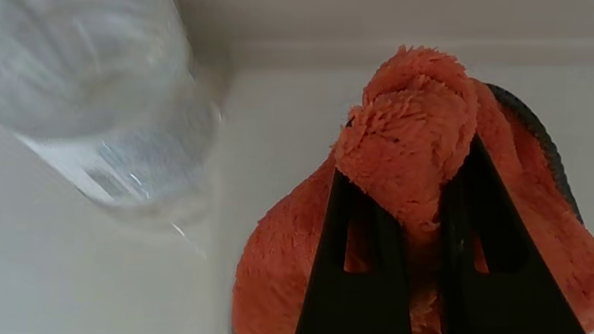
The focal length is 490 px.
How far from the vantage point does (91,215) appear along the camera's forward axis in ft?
0.92

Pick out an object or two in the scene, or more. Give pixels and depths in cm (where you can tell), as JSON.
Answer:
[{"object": "orange-red towel", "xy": [410, 147], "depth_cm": 8.9}, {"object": "clear bottle", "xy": [70, 87]}]

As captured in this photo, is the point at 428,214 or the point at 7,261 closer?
the point at 428,214

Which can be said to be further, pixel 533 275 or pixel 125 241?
pixel 125 241

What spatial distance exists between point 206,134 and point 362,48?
0.09 m

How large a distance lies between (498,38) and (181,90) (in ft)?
0.51

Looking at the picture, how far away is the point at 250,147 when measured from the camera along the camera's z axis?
9.02 inches

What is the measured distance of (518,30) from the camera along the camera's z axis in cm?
23.0

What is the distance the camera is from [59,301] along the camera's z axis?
262mm

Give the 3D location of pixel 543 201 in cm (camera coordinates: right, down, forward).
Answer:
(6.3, 0.9, 11.7)

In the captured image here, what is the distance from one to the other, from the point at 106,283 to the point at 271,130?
0.12 meters

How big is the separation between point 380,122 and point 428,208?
0.02m

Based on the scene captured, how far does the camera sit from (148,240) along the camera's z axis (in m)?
0.27

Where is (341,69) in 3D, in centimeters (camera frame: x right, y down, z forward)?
(2.3, -4.8, 24.0)

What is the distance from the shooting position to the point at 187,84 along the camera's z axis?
7.92 inches

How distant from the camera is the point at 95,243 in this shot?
0.893 ft

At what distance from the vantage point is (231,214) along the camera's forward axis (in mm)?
217
